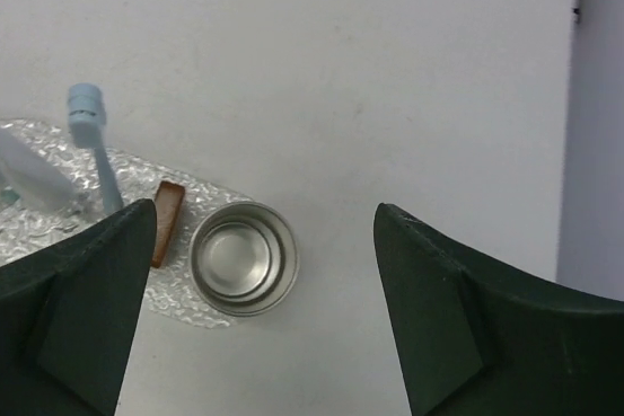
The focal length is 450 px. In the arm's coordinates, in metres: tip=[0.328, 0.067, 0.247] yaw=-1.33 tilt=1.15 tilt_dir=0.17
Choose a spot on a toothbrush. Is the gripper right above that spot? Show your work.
Toothbrush: at (87, 114)
Going straight down, the gripper lands at: (221, 253)
Offset right in the image: about -0.073 m
Offset up in the image: about 0.050 m
Image right, in the arm's axes = (cos(yaw), sin(yaw)) = (cos(-1.33), sin(-1.33)) = (0.238, -0.971)
Image up, in the arm's axes = (-sin(yaw), cos(yaw)) = (0.971, 0.238)
Move = offset right * image right + offset up * image up = -0.073 * (0.238, -0.971) + 0.050 * (0.971, 0.238) = (0.031, 0.083) m
New position = tip + move = (0.328, 0.067) + (0.031, 0.083) = (0.359, 0.150) m
Length of the move = sqrt(0.031^2 + 0.083^2) = 0.089 m
Lined up (within 0.02 m)? 0.089 >= 0.02, so no
